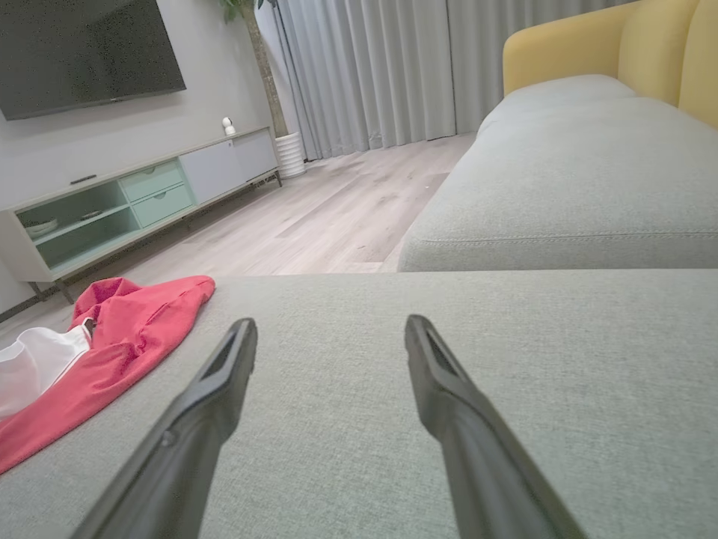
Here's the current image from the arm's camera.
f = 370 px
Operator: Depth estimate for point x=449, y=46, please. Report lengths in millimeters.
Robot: Its depth is about 3362mm.
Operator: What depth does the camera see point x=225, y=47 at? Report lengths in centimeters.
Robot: Roughly 315.0cm.
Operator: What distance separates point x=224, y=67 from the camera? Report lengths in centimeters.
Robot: It's roughly 313.4cm from the lens.
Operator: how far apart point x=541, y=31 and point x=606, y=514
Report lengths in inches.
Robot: roughly 113.1in
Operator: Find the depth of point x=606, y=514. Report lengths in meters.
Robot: Somewhere near 0.157m.
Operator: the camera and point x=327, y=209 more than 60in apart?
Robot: yes
